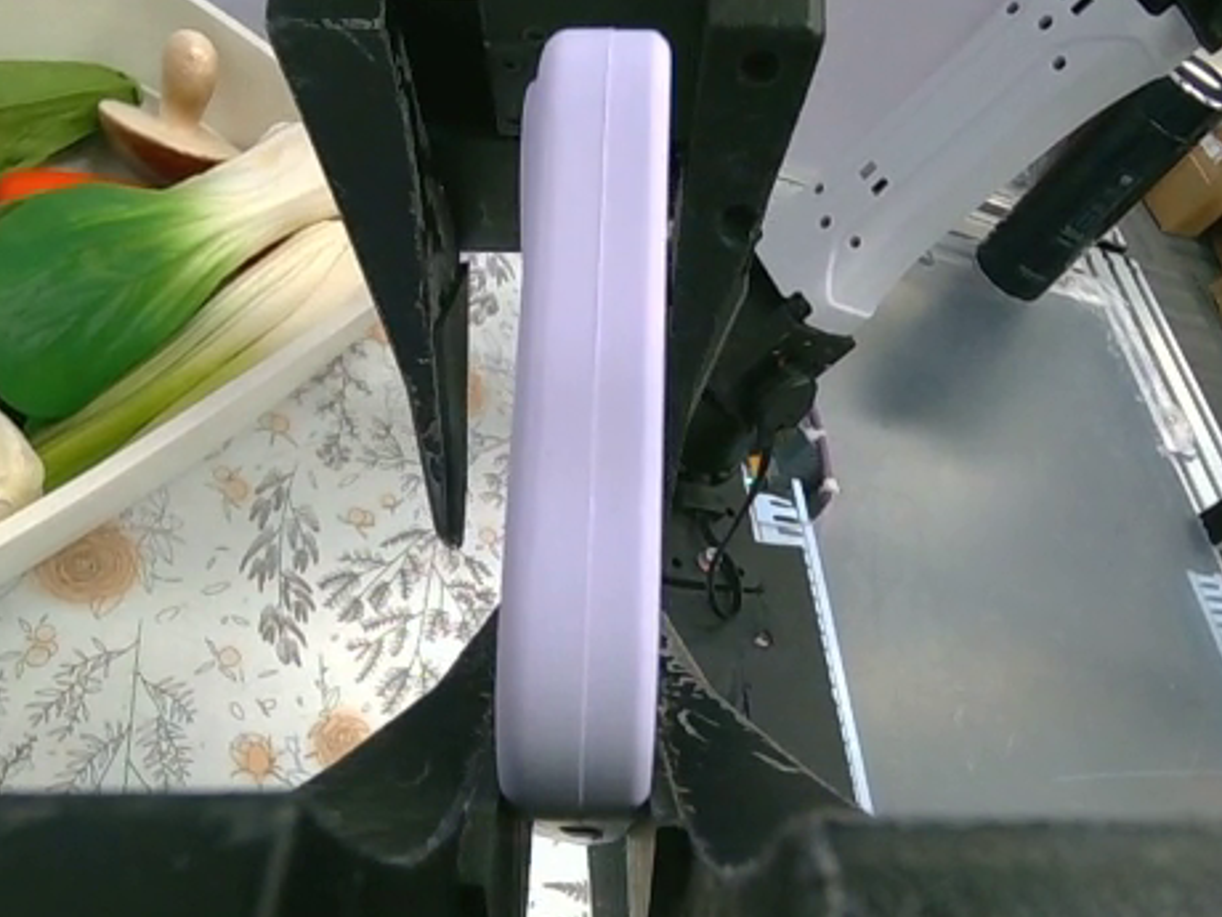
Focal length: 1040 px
In this picture, how far from the camera is the lilac phone case at (583, 514)? [cm] Answer in a sentence. -> That's 7.8 centimeters.
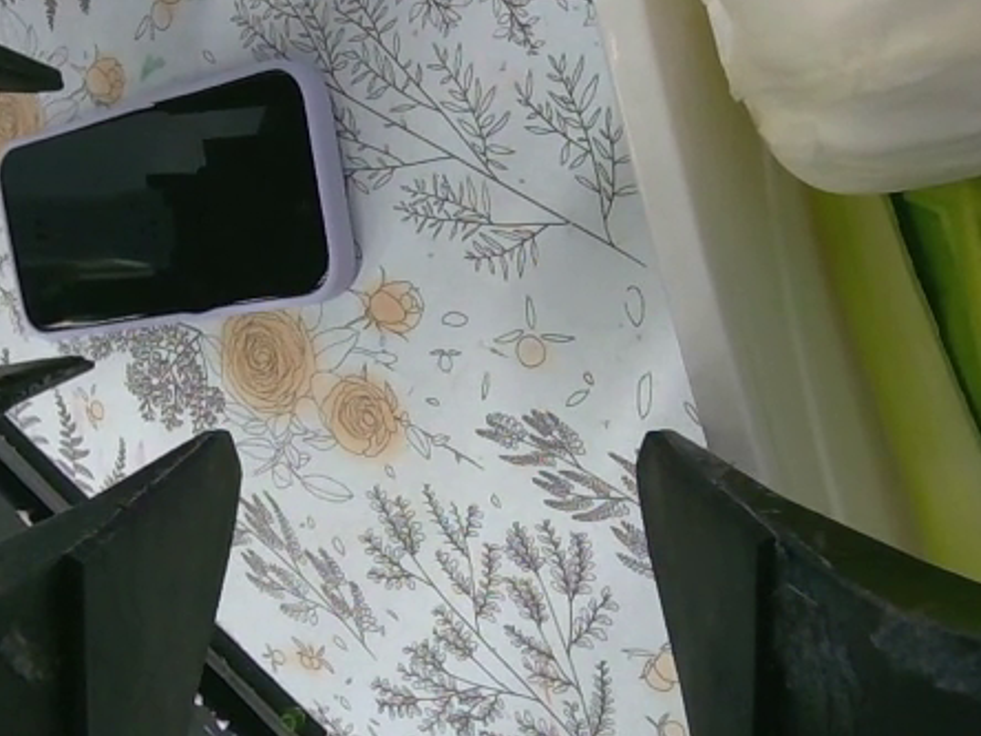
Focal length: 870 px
In this picture, how far from the camera is the lilac case at (312, 89)? [cm] Answer in a sentence. -> That's 26.2 centimeters.
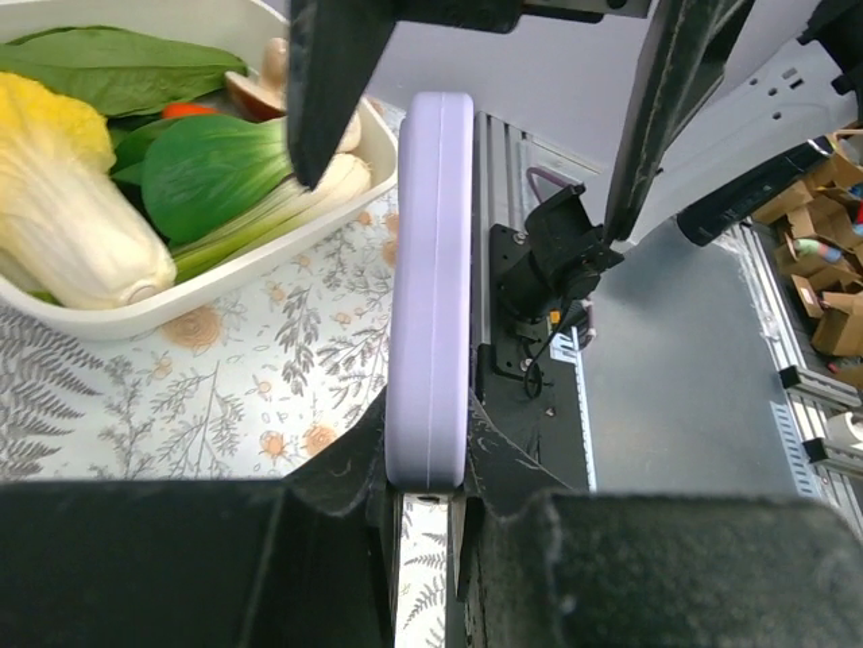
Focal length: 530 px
In this picture, how far from the camera is the lilac phone case at (429, 338)? [cm] Answer in a sentence. -> That's 7.9 centimeters.
